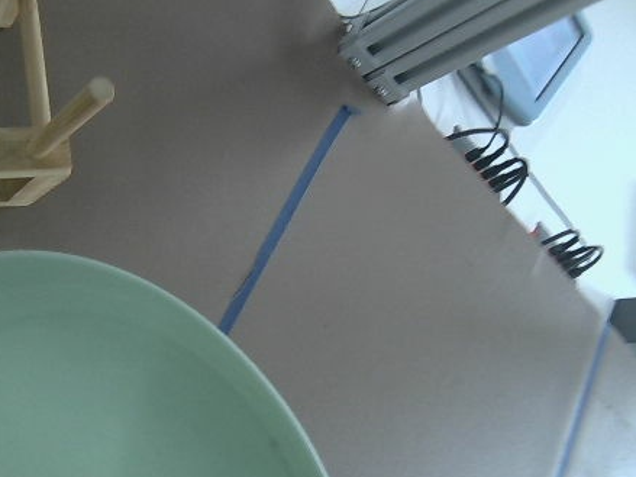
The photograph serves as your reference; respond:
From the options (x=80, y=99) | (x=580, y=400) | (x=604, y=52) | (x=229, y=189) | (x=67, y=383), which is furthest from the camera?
(x=604, y=52)

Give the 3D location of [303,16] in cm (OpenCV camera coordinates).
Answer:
(-1.1, -17.0, 53.0)

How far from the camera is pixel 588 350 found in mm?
716

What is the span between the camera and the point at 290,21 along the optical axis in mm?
523

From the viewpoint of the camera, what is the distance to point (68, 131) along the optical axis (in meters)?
0.276

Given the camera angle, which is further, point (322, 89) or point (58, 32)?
point (322, 89)

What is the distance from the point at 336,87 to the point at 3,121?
0.254 metres

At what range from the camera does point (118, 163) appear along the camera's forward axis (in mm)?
424

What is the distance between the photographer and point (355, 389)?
513 mm

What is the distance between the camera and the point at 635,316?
35.78 inches

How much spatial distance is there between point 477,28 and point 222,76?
178mm

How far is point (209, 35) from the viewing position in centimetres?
47.9

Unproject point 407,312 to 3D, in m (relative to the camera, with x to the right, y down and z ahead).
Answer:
(0.075, 0.062, 0.559)

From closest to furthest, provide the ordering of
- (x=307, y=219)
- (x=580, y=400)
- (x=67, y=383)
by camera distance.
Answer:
(x=67, y=383), (x=307, y=219), (x=580, y=400)

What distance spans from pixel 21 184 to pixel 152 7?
173 mm

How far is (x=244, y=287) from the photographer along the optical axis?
466mm

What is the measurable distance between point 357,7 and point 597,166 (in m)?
0.444

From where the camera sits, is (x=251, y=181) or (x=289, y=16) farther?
(x=289, y=16)

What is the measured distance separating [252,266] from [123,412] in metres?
0.265

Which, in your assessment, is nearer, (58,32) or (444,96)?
(58,32)

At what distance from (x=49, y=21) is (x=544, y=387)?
0.533 m

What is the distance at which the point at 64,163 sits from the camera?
0.978 feet

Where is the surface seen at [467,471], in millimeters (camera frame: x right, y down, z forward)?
(130, 203, 574)
